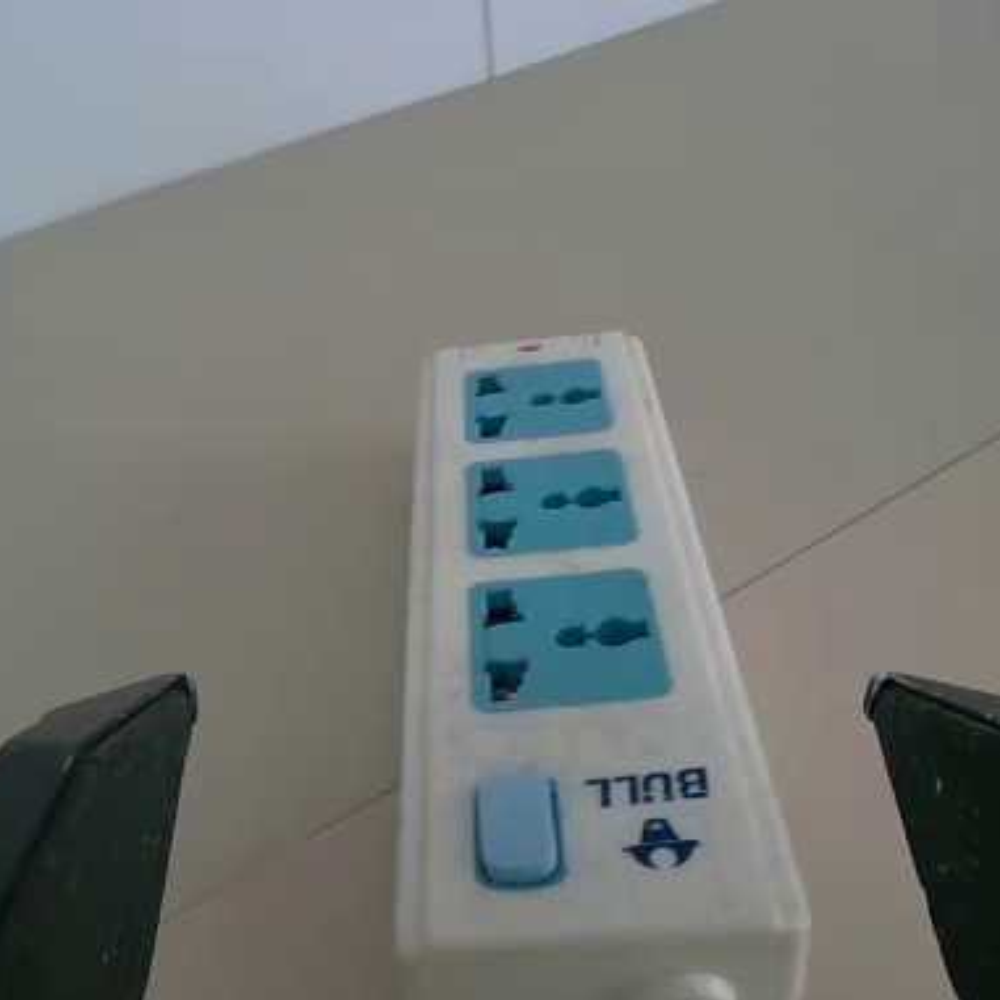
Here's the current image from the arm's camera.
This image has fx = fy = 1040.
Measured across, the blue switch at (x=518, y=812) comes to 1.1 centimetres.
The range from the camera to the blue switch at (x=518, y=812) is 13.6 centimetres.
